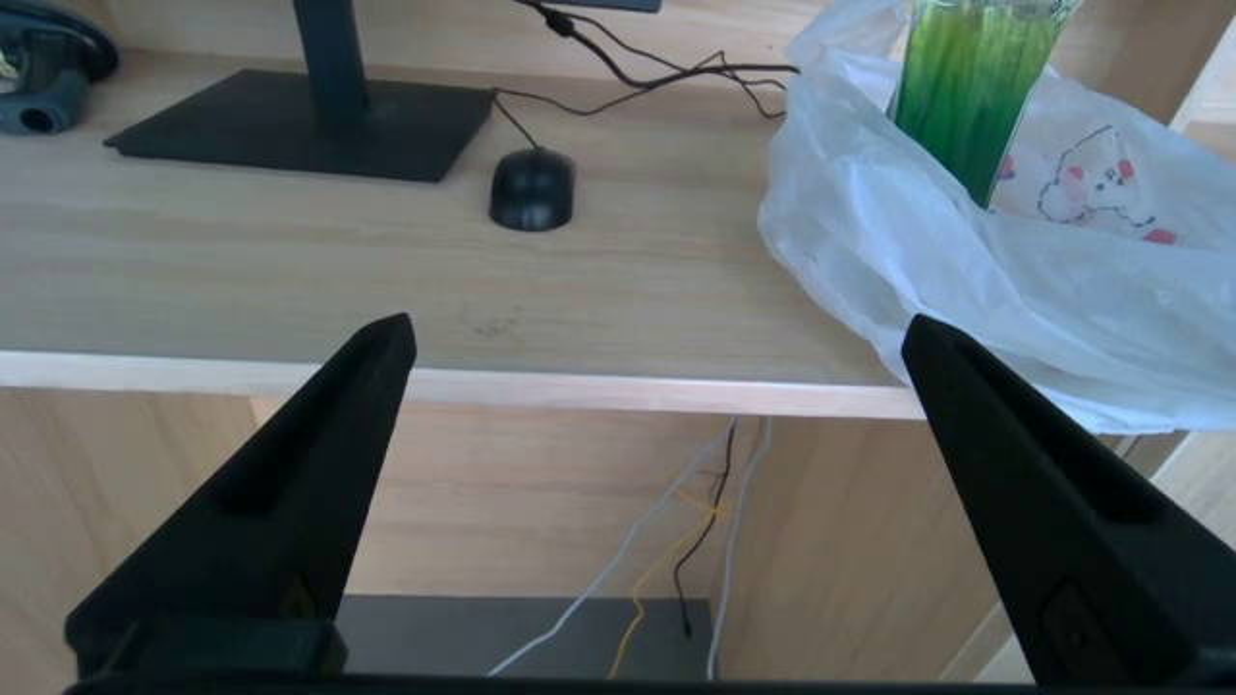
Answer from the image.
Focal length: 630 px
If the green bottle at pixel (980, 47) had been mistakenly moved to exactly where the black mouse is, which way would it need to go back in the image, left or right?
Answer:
right
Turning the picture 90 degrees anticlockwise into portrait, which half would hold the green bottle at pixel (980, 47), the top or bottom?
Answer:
top
